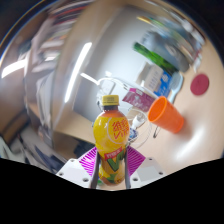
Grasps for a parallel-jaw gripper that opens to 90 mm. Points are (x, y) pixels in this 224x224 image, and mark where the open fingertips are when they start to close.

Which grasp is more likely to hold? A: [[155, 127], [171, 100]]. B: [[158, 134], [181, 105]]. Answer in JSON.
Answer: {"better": "A", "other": "slips"}

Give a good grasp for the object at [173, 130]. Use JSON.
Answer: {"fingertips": [[154, 127], [172, 100]]}

